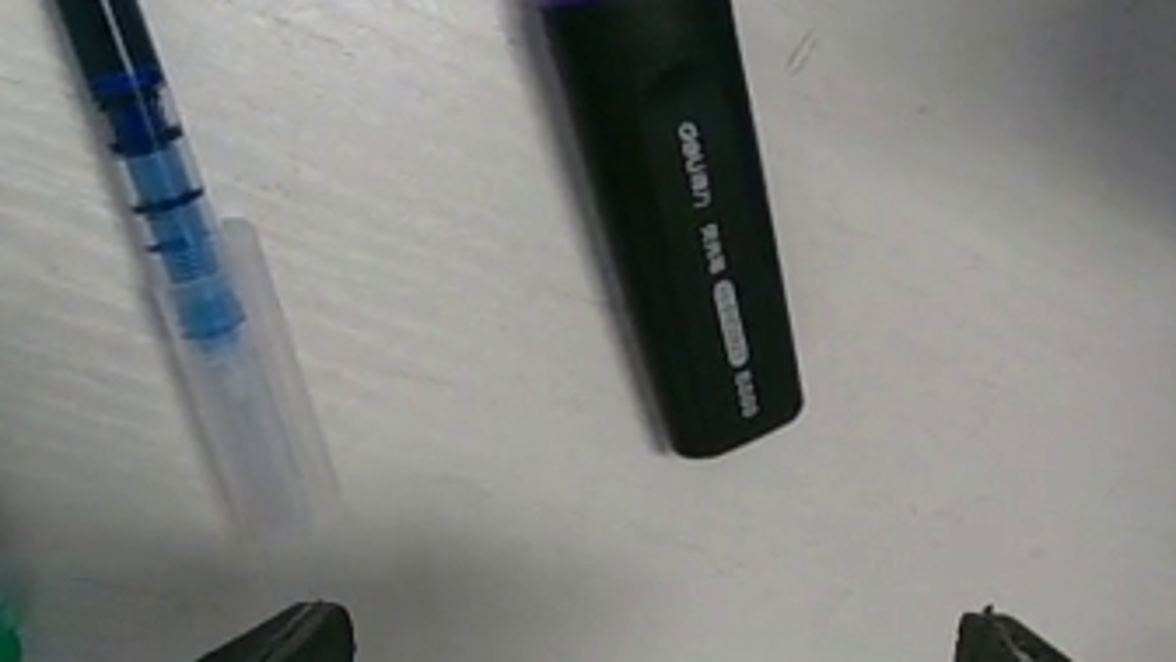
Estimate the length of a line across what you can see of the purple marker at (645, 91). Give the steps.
Actual size ≈ 2.6 cm
Edges: (571, 109), (741, 69)
Size in pixels = sqrt((741 - 571)^2 + (109 - 69)^2) = 175 px
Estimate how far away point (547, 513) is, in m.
0.22
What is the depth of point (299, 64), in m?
0.18
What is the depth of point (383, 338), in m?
0.20
